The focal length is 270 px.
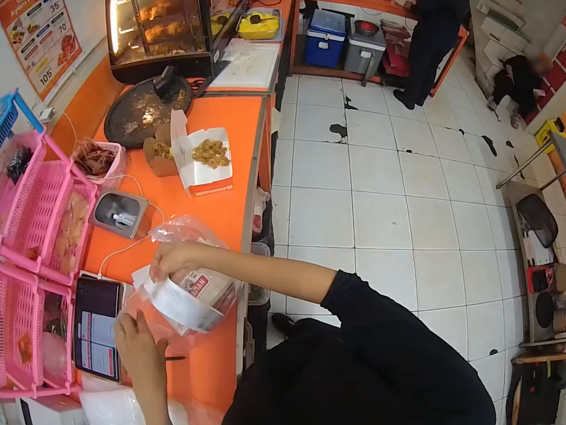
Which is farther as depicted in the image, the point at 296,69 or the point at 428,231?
the point at 296,69

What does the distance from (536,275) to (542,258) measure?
0.196 m

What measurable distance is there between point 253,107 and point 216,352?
2.454 feet

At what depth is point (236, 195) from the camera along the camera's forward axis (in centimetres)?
72.7

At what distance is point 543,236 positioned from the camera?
1.371 metres

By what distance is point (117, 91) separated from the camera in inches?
39.03

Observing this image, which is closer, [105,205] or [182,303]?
[182,303]

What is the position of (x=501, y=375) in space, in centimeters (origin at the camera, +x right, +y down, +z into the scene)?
(155.8, 121.2, 113.8)

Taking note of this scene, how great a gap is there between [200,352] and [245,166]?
1.688 feet

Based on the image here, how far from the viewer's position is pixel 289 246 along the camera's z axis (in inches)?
61.24

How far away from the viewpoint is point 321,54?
6.541ft

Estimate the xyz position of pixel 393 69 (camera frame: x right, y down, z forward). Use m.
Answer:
(1.003, -1.351, 2.059)

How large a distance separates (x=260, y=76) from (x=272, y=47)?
8.69 inches

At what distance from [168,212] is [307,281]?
0.506 metres

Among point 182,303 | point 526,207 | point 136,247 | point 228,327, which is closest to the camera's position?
point 182,303

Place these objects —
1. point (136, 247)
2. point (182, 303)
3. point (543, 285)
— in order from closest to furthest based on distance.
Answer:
point (182, 303), point (136, 247), point (543, 285)

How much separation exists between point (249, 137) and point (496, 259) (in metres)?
2.091

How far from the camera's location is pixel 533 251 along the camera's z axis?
1.389 m

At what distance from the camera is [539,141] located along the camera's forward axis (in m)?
2.257

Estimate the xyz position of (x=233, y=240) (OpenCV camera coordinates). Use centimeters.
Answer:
(-14.1, 7.9, 73.6)

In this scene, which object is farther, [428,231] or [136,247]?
[428,231]

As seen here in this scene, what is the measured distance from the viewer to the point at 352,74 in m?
2.181

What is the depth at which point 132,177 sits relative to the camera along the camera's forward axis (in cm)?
72.1
